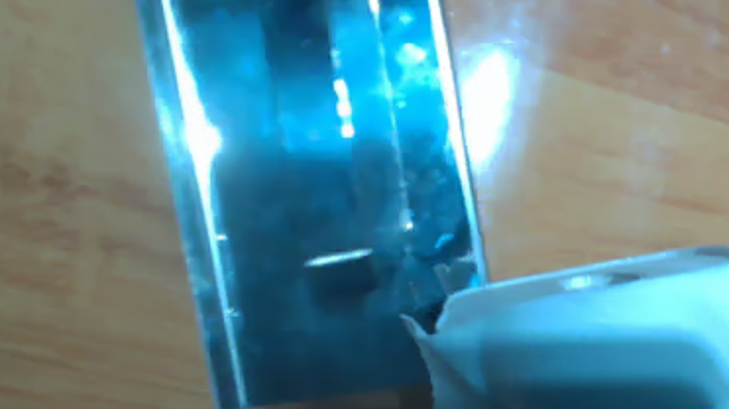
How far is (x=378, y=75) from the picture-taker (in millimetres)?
312

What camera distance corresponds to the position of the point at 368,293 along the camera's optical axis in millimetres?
309

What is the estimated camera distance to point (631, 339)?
6.67 inches

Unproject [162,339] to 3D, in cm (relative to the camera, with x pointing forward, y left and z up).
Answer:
(31.4, 6.9, -4.6)

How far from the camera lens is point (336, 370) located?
1.014 ft

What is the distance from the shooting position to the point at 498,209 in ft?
1.020

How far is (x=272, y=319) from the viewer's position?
31.1 centimetres

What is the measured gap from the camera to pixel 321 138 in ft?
1.024

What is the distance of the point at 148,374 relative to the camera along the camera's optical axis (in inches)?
12.34

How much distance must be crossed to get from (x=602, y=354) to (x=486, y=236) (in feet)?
0.466

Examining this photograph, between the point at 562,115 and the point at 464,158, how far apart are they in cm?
3.9

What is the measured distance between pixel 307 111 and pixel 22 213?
101mm

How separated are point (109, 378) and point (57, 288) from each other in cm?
3.5

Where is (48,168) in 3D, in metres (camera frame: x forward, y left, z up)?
(0.317, 0.105, 0.012)

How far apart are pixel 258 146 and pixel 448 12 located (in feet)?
0.265

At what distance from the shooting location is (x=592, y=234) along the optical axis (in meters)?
0.310

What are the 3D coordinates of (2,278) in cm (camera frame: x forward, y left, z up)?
(31.6, 12.0, -2.5)
